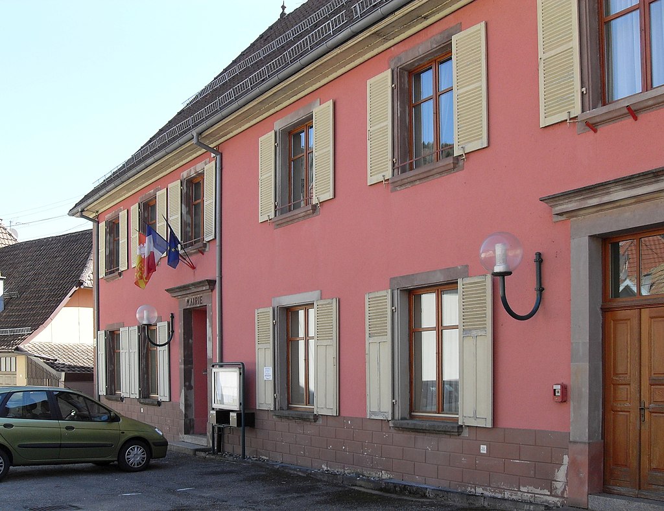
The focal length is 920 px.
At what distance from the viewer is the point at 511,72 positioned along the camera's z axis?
1008 cm

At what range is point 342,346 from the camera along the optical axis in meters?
13.0

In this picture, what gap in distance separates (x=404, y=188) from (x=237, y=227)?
5301 mm

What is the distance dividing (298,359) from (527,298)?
5.62m

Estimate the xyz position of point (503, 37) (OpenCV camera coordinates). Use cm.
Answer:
(190, -242, 1021)

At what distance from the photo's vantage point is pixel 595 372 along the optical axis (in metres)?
8.94

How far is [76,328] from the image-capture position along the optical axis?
3078 centimetres

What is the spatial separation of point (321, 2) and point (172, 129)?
4.26 meters

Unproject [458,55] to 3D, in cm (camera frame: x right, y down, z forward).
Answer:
(147, -234, 1078)

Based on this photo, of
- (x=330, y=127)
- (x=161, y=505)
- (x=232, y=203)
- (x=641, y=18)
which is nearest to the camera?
(x=641, y=18)

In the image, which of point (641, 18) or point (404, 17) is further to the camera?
point (404, 17)

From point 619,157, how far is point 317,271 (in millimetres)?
5973

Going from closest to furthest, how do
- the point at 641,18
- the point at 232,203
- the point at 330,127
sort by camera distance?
the point at 641,18, the point at 330,127, the point at 232,203

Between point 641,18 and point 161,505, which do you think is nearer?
point 641,18

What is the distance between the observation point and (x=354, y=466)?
12.6 meters

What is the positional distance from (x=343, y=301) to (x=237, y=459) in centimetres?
421

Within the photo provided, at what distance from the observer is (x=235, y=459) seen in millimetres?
15641

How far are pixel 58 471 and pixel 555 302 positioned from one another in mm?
8980

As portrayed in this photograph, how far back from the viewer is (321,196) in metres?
13.6

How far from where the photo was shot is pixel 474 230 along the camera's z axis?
34.7ft

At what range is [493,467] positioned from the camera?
1005 cm

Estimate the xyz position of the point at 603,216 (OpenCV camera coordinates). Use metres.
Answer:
(2.59, -0.37, 8.82)

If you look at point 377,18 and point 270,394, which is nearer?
point 377,18
